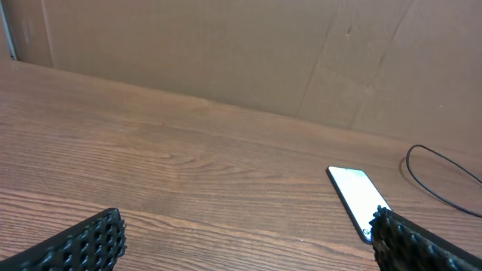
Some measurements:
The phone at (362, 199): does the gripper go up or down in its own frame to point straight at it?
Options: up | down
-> down
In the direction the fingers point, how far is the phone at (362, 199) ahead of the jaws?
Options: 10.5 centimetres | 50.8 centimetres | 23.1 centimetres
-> 23.1 centimetres
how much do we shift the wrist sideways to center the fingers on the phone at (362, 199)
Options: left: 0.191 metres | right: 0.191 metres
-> right: 0.191 metres
